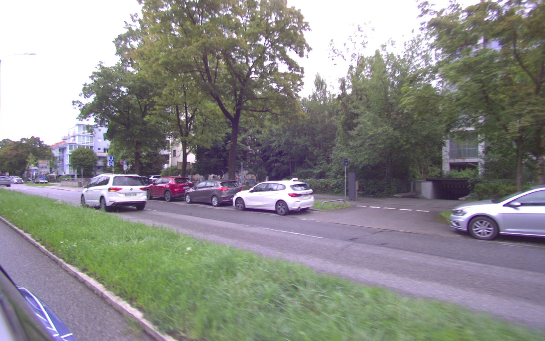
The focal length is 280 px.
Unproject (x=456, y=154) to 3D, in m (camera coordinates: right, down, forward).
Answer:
(19.87, -1.56, 29.84)

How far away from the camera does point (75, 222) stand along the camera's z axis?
7413 millimetres

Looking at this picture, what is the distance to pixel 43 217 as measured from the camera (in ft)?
27.3

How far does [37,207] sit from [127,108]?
60.8 ft

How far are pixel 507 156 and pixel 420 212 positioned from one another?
45.5 feet

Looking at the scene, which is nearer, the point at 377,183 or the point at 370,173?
the point at 377,183

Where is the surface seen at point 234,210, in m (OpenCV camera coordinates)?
(-1.65, 1.95, 13.76)

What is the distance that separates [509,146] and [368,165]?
9668 millimetres

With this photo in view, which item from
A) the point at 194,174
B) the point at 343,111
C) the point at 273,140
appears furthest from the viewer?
the point at 194,174

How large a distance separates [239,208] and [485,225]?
9622mm

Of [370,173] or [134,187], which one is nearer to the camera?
[134,187]

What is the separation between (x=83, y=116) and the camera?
2831cm

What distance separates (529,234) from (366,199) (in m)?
10.5

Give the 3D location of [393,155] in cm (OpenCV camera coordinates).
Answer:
(827, -92, 1872)

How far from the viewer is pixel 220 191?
15.3 m

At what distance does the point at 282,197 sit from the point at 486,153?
2020 cm

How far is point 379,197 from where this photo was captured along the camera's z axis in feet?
61.6

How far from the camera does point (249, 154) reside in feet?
145

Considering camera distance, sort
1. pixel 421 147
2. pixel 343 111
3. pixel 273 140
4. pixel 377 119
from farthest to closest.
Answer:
pixel 273 140
pixel 343 111
pixel 421 147
pixel 377 119

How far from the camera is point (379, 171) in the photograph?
67.8ft

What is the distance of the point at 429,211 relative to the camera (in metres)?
12.1

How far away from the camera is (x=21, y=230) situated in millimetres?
7024
